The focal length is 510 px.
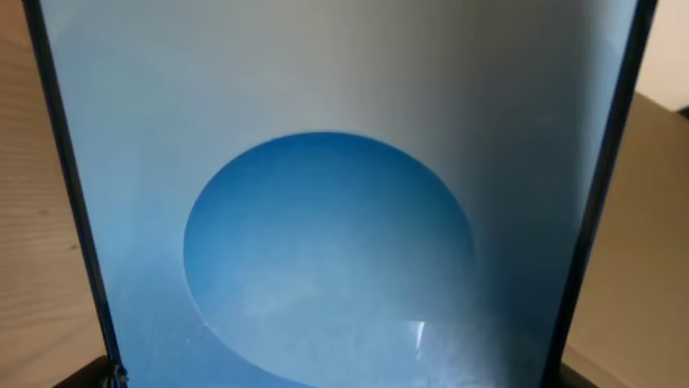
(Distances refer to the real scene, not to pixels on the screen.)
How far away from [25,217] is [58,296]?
87 millimetres

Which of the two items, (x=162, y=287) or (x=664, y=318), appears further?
(x=664, y=318)

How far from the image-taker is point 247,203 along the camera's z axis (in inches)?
2.87

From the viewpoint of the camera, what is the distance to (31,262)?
0.274 m

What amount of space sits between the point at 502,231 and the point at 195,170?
45 millimetres

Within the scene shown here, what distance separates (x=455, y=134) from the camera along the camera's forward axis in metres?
0.068

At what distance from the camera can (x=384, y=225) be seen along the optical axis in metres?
0.074

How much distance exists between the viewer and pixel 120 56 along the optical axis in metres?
0.065

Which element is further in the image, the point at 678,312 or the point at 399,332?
the point at 678,312

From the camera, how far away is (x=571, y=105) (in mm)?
65

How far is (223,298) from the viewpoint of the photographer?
3.14 inches

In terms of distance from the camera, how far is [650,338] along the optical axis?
2.669 feet

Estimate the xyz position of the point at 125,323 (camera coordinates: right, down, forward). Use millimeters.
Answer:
(-36, 21, 82)

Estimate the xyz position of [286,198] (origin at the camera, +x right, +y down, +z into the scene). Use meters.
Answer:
(-0.008, 0.001, 0.072)

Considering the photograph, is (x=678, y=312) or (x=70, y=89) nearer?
(x=70, y=89)

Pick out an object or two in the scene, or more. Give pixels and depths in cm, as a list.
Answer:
- phone [331, 239]: 7.5 cm

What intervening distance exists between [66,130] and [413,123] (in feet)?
0.156

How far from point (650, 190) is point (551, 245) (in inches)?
34.95
